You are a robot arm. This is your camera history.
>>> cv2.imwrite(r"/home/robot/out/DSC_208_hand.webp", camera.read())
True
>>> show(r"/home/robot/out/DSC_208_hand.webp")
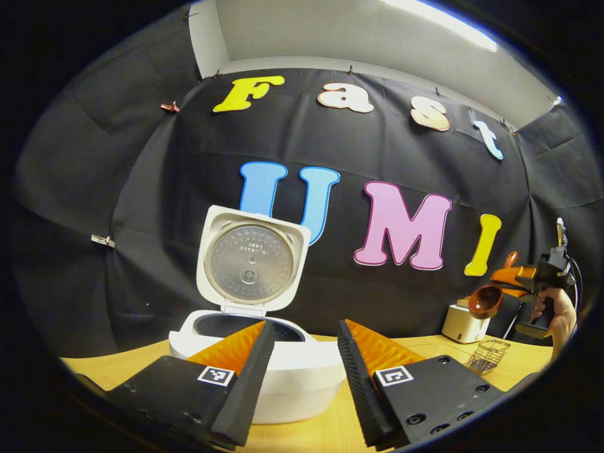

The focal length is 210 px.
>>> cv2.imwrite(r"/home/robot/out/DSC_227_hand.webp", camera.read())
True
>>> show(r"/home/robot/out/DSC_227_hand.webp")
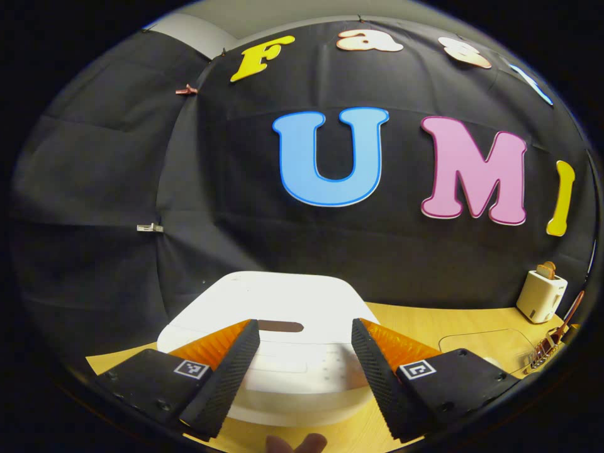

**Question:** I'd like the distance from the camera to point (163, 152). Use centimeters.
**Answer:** 61.8 centimetres

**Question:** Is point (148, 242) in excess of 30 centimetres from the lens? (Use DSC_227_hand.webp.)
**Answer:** Yes

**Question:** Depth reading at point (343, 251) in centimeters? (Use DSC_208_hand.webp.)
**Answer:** 61.6 centimetres

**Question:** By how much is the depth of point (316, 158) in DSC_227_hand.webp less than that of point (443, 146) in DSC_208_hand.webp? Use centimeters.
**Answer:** 11.0 centimetres

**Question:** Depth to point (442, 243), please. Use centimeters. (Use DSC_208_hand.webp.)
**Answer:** 59.0 centimetres

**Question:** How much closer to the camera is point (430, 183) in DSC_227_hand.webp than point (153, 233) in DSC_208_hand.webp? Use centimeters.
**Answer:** 20.7 centimetres

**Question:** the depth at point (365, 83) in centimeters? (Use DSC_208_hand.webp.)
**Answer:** 67.7 centimetres

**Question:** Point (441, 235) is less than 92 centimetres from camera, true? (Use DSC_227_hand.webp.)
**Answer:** Yes

